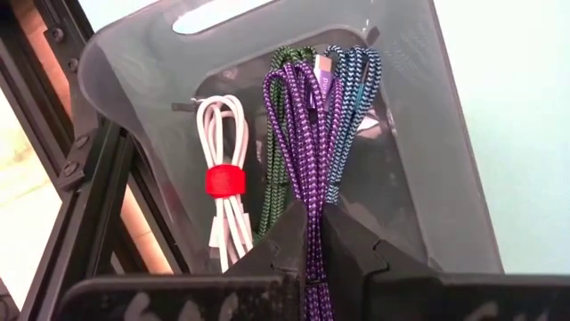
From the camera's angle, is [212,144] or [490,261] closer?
[212,144]

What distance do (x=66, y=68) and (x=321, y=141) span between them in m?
0.199

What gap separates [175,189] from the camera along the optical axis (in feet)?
0.692

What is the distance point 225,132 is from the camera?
18.5cm

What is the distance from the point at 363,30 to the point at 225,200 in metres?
0.137

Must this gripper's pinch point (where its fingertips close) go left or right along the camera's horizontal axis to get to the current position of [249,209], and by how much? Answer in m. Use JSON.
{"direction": "left", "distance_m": 0.037}

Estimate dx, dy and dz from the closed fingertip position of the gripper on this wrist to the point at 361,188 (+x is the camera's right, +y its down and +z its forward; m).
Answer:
(0.042, -0.001, 0.095)

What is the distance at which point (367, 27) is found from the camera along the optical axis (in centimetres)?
18.5

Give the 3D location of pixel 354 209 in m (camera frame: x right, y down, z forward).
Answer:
(0.048, 0.034, 0.208)

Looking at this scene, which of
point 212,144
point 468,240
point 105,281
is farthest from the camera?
point 468,240

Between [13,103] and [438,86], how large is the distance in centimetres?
29.8

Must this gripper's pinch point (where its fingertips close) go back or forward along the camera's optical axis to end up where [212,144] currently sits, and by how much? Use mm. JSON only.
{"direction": "forward", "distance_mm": 63}

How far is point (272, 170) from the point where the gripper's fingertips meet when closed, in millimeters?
70

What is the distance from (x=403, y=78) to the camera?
0.621 ft

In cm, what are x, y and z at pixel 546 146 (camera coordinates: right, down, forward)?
(17.8, -1.1, 19.6)

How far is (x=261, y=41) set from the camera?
0.188 meters

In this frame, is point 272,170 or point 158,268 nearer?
point 272,170

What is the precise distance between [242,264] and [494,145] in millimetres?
209

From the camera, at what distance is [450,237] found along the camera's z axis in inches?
8.45

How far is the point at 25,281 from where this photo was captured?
248mm

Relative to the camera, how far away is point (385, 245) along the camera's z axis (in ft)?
0.230

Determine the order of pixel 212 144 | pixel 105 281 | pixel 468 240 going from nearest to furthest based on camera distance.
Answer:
pixel 105 281, pixel 212 144, pixel 468 240

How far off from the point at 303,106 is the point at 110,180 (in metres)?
0.129

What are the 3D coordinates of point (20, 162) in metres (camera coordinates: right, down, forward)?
(-0.210, 0.000, 0.224)

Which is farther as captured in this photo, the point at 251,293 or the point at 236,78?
the point at 236,78

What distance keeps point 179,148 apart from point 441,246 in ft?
0.679

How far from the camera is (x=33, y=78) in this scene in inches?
8.03
